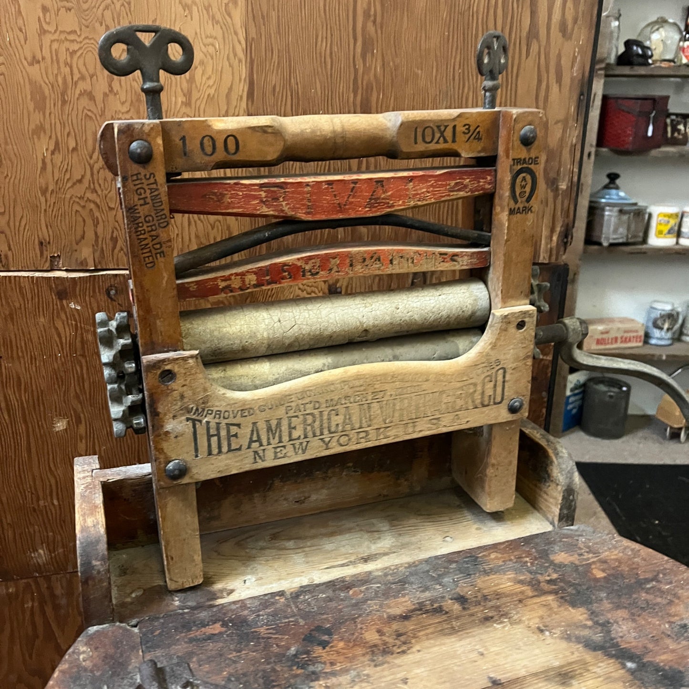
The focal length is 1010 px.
Operator: If you measured from the camera, would the metal gear at (120,373) or the spot at (420,486) be closer? Reply in plain English.
Robot: The metal gear at (120,373) is closer to the camera.
Operator: Am I right that the spot at (61,404) is closer to the camera than the rusty metal hardware at (303,227), or not?
Robot: no
Operator: Of the antique tool at (289,328) and the spot at (58,549), which lies nearer to the camera? Reply in plain English.
Robot: The antique tool at (289,328), I think.
Operator: Say the depth of the spot at (329,18). Answer in cm. Reply in plain English.
Robot: Around 100.9 centimeters.
Operator: Please compute the straight-line distance between the antique tool at (289,328) and the spot at (58,549). Answer in cm. Reply in plain English.
Robot: My estimate is 49.7 centimeters.
Operator: Checking: how far is the metal gear at (120,373) from the rusty metal hardware at (303,227) in cm? Reply in plain English.
Robot: Estimated: 18.6 centimeters.
Operator: how far the spot at (420,486) from the spot at (61,404)
Answer in cm. Reply in plain English.
Robot: Close to 40.8 centimeters.
